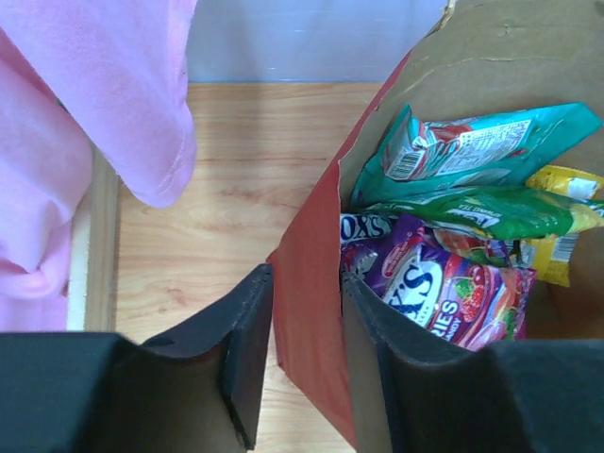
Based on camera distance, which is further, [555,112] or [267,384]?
[267,384]

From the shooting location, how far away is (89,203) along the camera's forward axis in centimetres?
33.7

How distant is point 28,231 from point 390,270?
0.270 meters

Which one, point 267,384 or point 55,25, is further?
point 267,384

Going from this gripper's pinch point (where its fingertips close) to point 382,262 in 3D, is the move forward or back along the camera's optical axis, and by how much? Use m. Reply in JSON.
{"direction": "forward", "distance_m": 0.099}

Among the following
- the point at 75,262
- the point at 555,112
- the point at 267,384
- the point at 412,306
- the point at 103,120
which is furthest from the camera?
the point at 267,384

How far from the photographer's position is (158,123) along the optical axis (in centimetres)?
17.8

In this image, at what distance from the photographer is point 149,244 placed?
0.387m

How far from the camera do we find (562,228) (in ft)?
0.840

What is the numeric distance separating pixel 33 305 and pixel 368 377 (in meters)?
0.399

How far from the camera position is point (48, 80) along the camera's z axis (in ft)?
0.451

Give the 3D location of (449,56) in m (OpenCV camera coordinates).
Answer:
(0.092, -0.112, 0.236)

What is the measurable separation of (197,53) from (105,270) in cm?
23.6

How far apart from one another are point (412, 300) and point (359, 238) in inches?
3.25

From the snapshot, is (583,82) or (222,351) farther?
(583,82)

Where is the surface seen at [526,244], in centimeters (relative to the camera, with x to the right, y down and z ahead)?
(20.5, 1.4, 34.3)

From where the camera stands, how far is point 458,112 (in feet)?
0.904

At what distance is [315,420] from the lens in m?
0.374

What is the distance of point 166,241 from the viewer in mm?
390

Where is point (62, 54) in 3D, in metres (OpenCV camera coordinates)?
(-0.085, -0.061, 0.126)

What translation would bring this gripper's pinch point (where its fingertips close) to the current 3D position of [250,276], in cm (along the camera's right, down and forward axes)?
(-2.0, -0.2, -1.8)

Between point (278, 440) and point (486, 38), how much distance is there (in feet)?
1.272

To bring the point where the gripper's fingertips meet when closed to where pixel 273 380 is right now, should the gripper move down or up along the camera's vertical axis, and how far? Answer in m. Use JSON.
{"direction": "down", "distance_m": 0.136}

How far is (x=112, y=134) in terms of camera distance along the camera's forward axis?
163 mm

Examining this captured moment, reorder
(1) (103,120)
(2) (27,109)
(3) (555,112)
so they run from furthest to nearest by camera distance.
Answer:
(3) (555,112)
(2) (27,109)
(1) (103,120)

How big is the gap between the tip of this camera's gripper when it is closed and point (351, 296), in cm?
4.1

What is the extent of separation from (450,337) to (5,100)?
270mm
